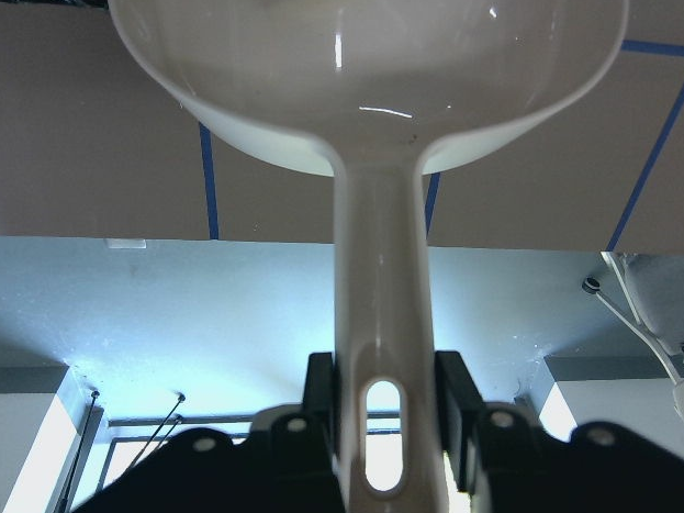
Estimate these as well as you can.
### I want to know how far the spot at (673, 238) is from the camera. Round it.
approx. 0.6m

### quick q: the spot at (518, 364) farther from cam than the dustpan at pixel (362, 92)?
yes

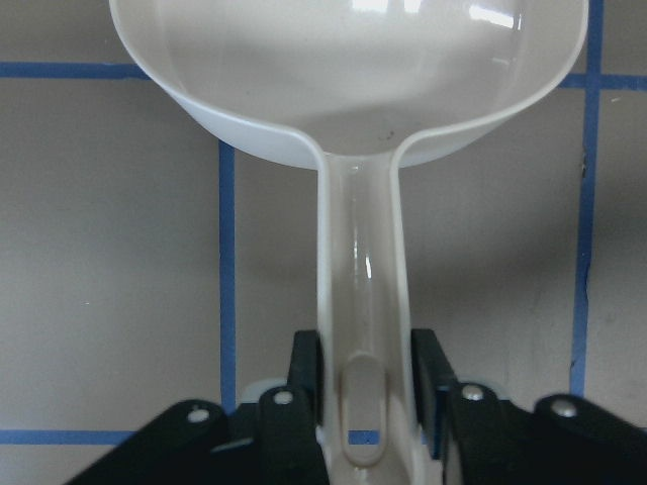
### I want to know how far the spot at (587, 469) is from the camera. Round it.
approx. 0.1m

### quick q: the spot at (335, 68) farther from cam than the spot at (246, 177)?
no

